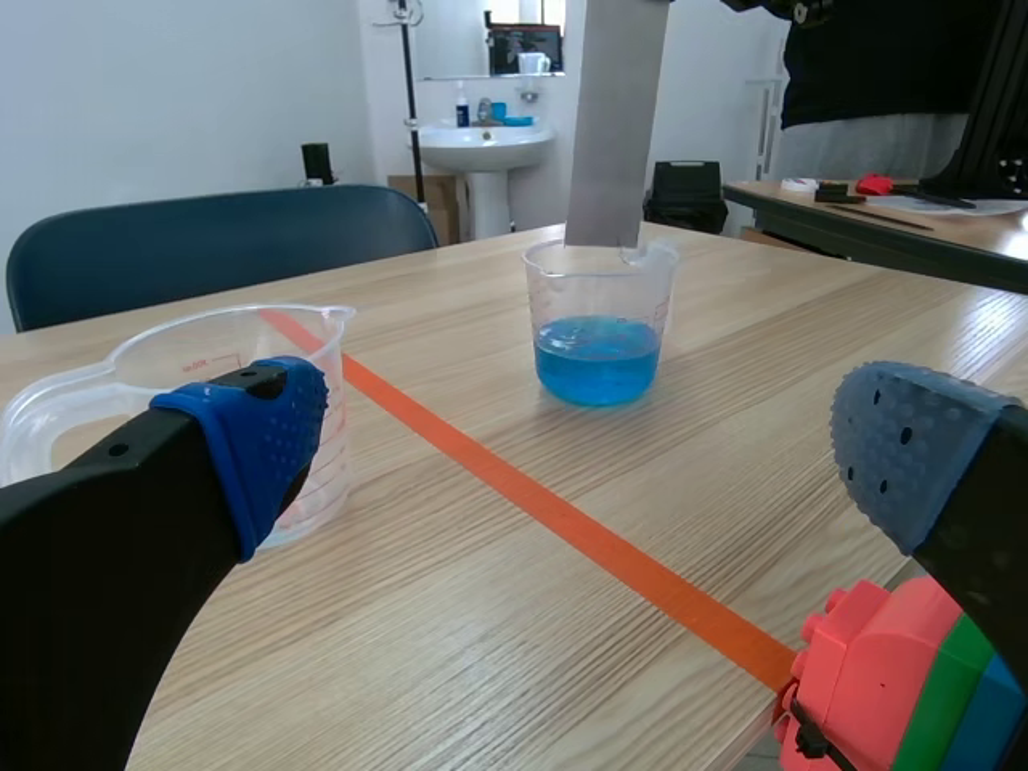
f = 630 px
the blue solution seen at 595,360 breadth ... 7 cm
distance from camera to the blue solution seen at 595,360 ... 37 cm
